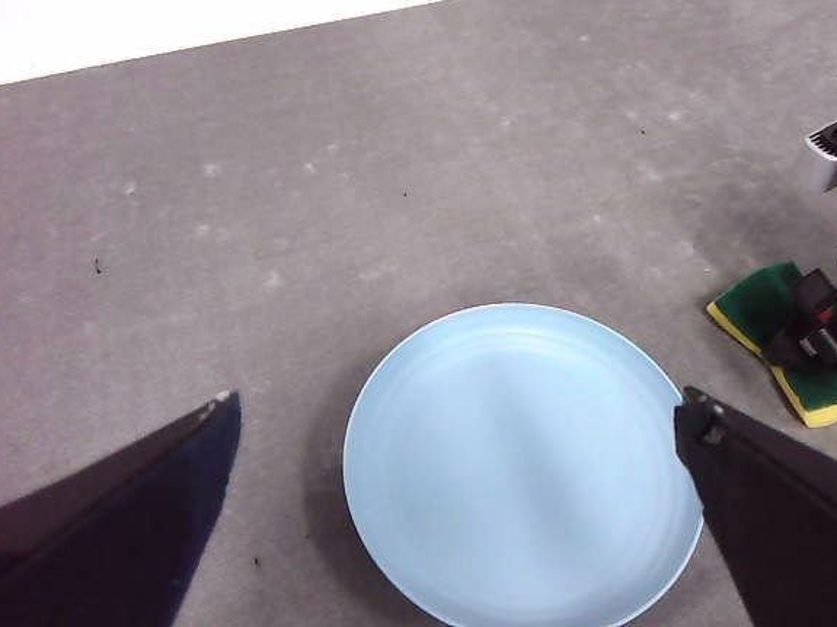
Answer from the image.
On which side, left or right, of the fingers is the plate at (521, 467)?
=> right
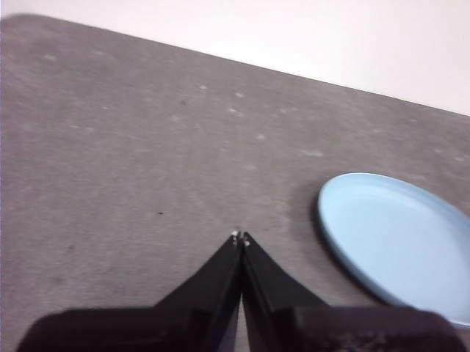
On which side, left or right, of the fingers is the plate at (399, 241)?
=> right
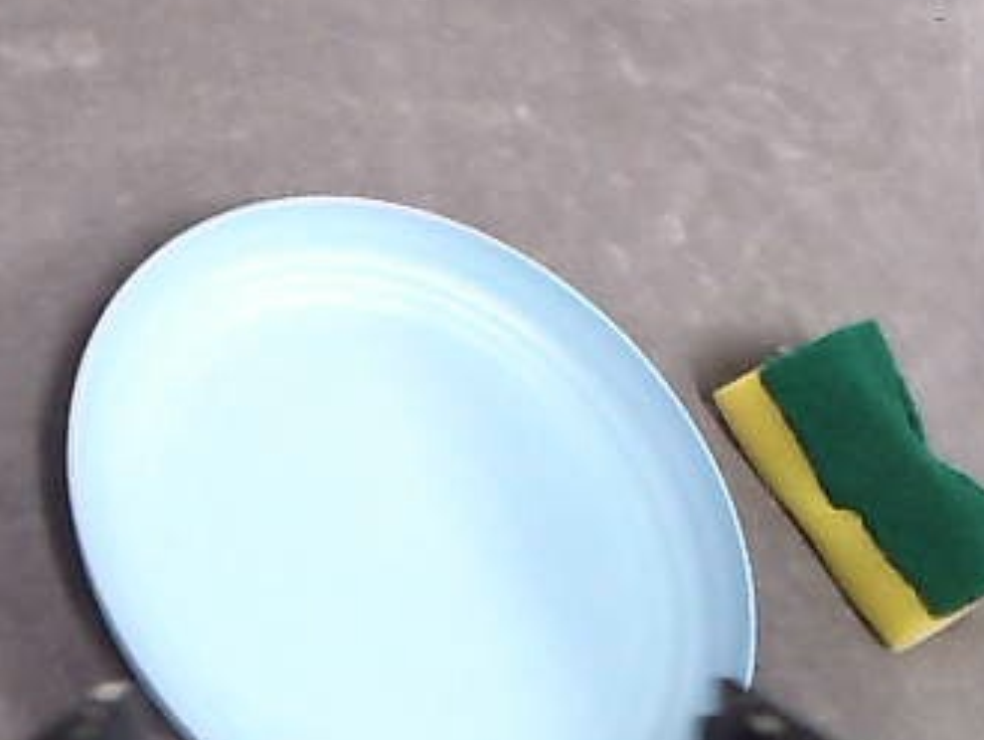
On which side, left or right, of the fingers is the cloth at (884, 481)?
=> right
